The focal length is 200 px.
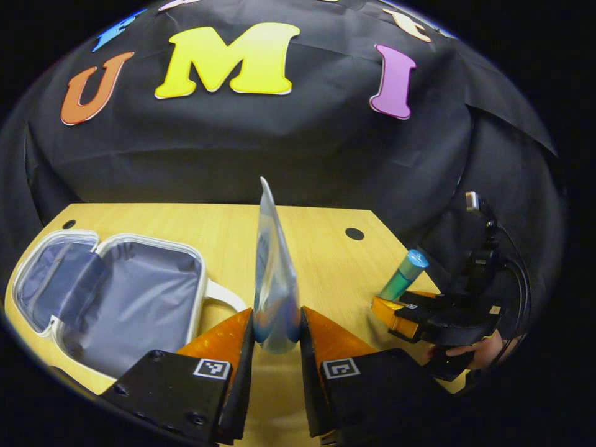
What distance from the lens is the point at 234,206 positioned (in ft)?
1.671

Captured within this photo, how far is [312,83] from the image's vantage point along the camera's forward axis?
35.6 cm

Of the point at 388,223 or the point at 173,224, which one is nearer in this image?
the point at 173,224

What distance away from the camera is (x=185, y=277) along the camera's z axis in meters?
0.280

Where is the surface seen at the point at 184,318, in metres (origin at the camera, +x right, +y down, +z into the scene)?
(-0.161, 0.157, 0.220)

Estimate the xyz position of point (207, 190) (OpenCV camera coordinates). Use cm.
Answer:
(-23.4, -10.0, 46.8)

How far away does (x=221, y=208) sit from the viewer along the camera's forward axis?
0.488 metres

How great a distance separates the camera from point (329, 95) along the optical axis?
381mm

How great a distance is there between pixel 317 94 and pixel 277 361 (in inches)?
23.19

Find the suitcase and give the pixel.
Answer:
[115, 298]

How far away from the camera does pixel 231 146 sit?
1.357 ft

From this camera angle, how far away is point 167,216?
1.373 feet

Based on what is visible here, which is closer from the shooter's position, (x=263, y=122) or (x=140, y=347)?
(x=140, y=347)

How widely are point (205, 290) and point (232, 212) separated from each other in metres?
0.282

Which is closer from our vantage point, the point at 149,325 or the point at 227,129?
the point at 149,325

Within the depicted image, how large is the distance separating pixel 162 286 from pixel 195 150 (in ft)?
1.146

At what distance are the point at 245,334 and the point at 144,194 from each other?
0.537 meters

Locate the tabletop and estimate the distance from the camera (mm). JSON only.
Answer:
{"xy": [319, 248], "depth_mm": 424}

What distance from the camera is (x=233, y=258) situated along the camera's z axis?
0.354 m
